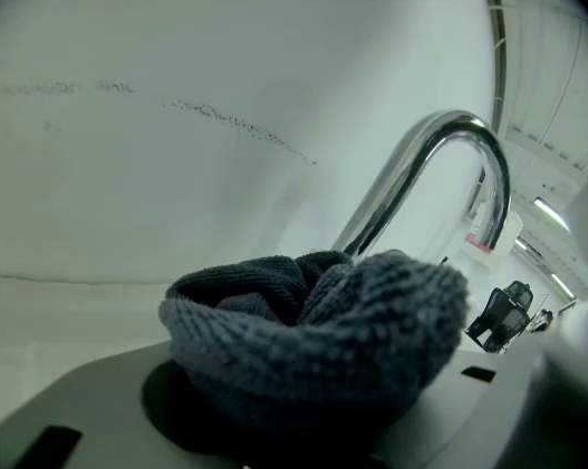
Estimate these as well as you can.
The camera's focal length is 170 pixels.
The distance from the camera to pixel 194,145 is 8.8 centimetres.
The image puts pixel 129,242 at a depth of 8.8 centimetres.
Pixel 193,221 and pixel 129,242 sit about 4.9 centimetres from each other.
Pixel 193,221 lies at roughly 11.1 centimetres from the camera.
Looking at pixel 374,205 and pixel 337,98, what sits nearer the lens is pixel 374,205.
